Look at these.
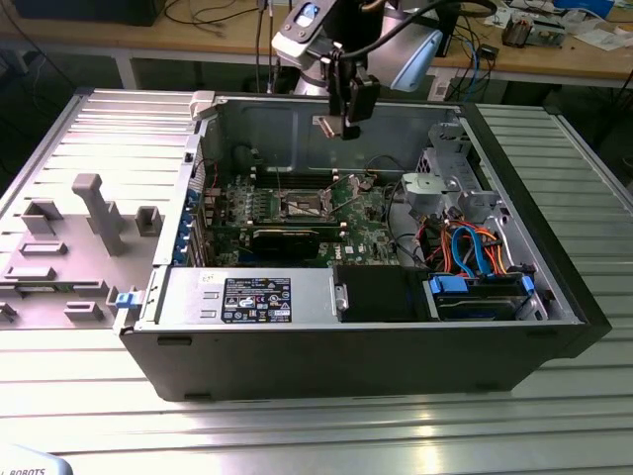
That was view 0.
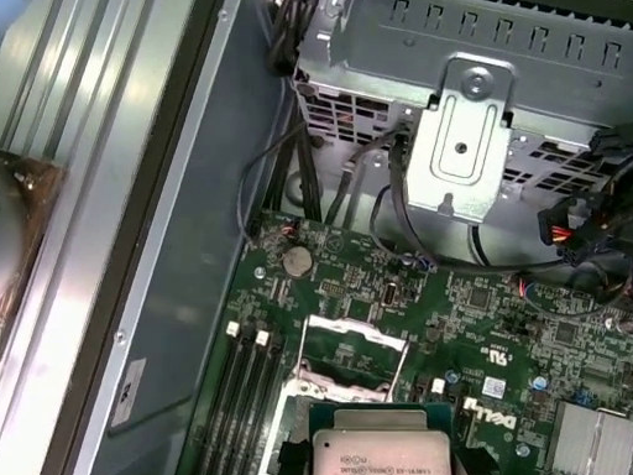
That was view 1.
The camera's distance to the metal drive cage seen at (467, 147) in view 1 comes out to 10.0 inches.
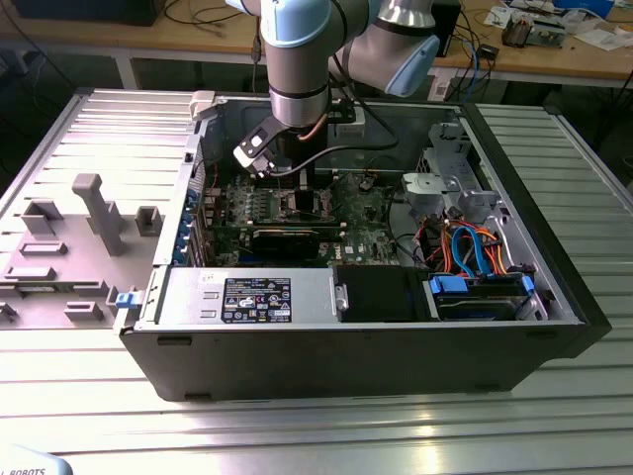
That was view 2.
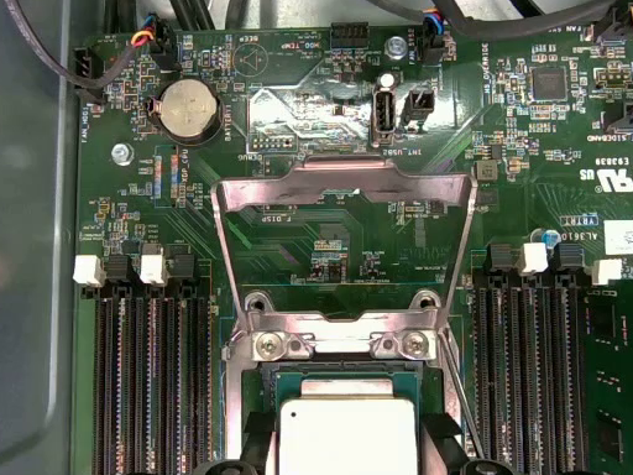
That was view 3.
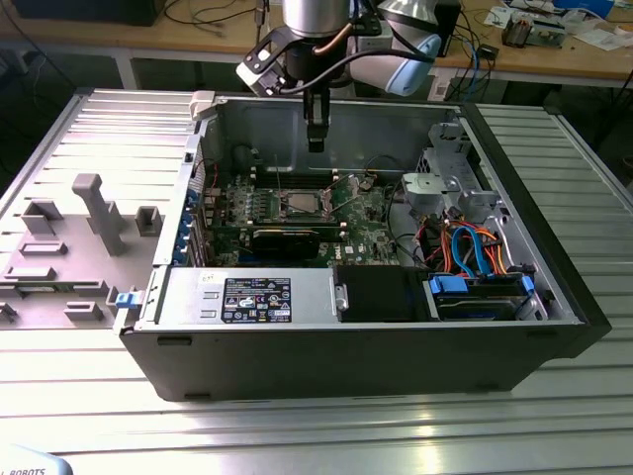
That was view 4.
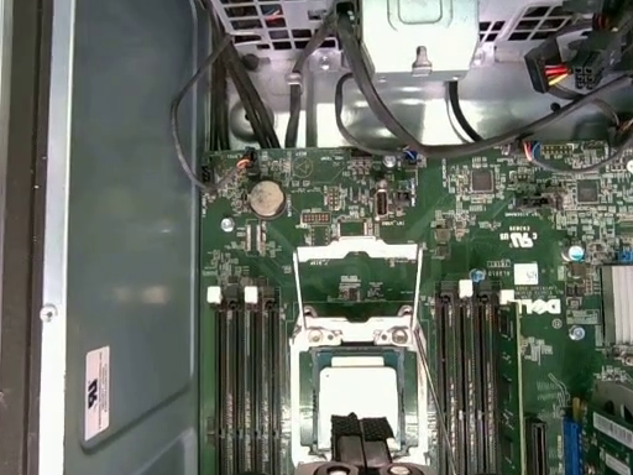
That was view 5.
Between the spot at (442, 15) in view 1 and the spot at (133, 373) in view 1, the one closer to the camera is the spot at (133, 373) in view 1.
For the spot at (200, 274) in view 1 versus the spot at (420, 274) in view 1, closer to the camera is the spot at (200, 274) in view 1.
